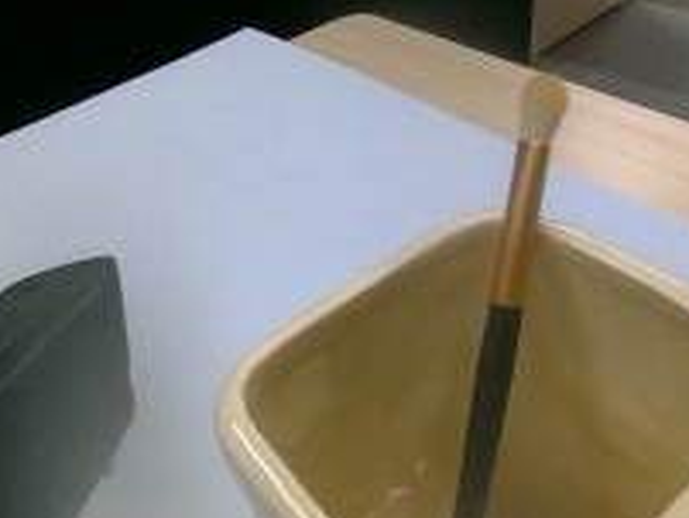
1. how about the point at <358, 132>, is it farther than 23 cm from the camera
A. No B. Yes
B
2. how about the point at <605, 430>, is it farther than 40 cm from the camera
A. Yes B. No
B
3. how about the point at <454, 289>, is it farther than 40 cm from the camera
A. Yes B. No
B
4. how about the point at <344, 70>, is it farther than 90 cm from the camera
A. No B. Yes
A
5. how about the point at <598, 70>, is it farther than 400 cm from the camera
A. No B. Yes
A
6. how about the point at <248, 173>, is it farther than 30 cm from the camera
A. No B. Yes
B
